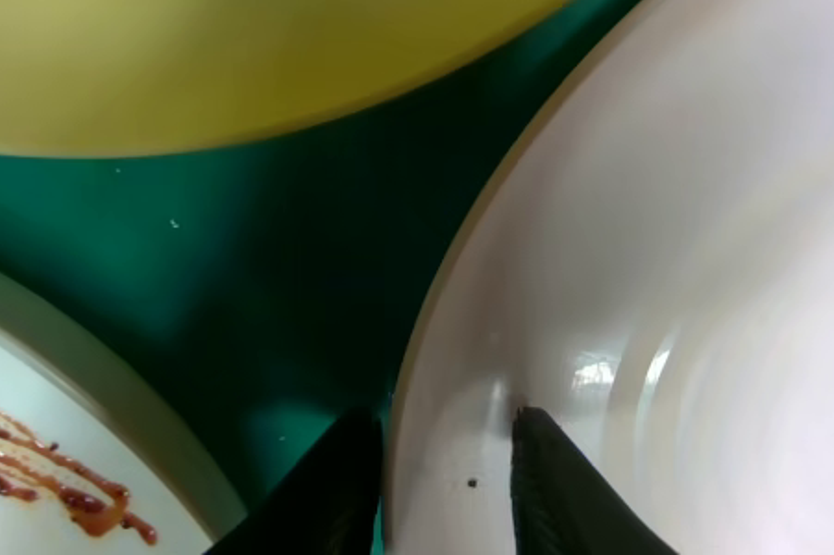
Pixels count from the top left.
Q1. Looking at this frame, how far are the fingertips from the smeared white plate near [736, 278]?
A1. about 52 millimetres

